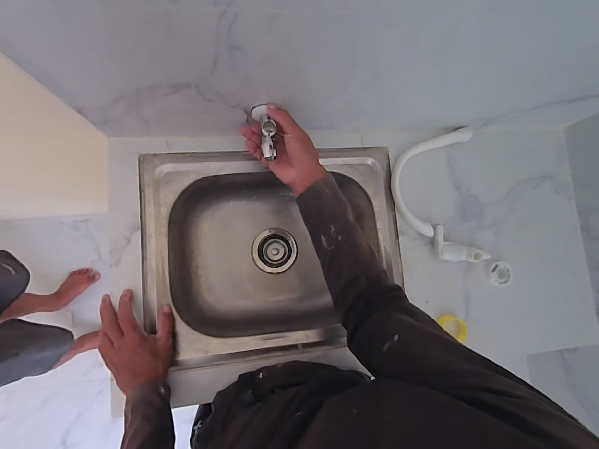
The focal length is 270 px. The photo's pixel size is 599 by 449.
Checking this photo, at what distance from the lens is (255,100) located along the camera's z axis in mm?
455

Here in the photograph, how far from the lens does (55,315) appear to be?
1.244 metres

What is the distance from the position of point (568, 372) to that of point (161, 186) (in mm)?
1106

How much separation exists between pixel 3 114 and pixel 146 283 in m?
1.435

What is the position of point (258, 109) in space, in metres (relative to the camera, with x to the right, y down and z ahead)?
(-0.069, -0.193, 0.457)

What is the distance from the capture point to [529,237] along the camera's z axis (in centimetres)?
71.9

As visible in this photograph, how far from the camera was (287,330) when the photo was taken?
1.816 ft

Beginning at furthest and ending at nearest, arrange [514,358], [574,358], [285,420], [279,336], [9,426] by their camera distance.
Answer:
[9,426], [514,358], [574,358], [279,336], [285,420]

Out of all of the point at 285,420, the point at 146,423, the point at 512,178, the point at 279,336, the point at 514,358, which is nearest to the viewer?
the point at 285,420

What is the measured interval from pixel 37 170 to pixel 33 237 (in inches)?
12.96

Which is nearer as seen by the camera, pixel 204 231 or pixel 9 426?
pixel 204 231

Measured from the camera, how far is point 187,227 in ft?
2.060

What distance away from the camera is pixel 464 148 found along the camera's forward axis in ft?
1.968

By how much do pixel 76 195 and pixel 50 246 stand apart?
0.284 m

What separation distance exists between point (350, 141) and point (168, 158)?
0.379 metres

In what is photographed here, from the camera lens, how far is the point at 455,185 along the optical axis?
0.606 metres

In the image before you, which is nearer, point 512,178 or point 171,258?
point 171,258

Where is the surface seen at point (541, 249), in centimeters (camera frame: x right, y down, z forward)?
(62.6, 6.4, 70.8)

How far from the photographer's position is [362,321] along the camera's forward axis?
39.5cm

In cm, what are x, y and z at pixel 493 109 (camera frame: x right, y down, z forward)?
(40.5, -24.1, 57.4)

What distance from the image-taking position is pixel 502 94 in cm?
55.9

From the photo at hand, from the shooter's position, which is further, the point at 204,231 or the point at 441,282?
the point at 204,231

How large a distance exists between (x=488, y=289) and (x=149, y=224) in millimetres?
969
